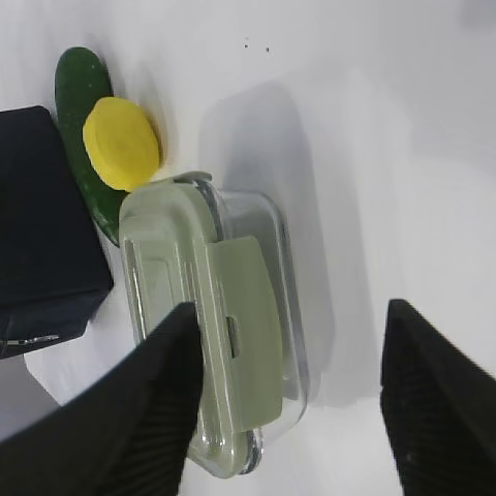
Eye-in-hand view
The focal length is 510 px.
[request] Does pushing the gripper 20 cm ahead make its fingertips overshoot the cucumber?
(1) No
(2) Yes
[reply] (1) No
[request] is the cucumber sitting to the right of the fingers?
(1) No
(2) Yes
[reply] (1) No
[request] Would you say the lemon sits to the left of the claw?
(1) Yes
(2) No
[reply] (1) Yes
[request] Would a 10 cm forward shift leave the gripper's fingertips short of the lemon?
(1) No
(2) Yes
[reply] (2) Yes
